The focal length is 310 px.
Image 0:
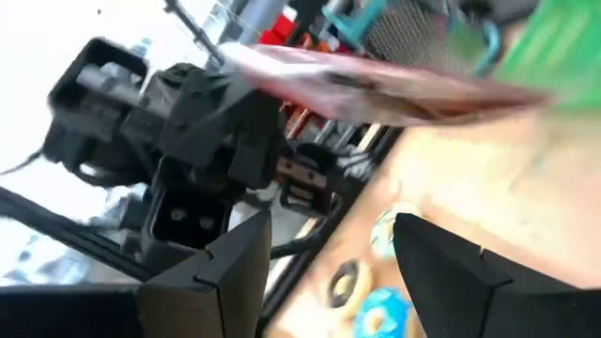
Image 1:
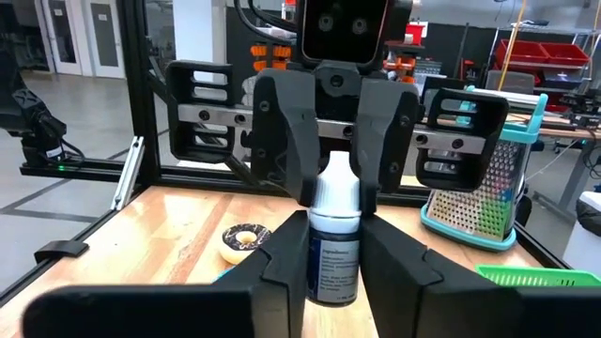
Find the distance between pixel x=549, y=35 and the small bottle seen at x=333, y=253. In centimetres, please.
549.1cm.
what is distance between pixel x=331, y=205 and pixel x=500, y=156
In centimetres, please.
48.0cm.
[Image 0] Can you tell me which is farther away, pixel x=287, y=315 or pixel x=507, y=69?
Pixel x=287, y=315.
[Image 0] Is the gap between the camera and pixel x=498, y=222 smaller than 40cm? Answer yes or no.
Yes.
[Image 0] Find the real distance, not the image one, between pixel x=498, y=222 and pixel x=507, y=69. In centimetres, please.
17.8cm.
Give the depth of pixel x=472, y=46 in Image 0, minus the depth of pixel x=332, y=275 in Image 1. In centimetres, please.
36.1cm.
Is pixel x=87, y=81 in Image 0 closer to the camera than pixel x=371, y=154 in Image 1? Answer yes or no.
No.
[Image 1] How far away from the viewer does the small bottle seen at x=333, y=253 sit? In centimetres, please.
9.5cm.
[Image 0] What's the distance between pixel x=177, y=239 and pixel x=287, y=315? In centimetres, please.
49.2cm.
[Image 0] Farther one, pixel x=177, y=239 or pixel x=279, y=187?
Pixel x=279, y=187.
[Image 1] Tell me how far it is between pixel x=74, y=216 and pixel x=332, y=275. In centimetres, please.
251.6cm.
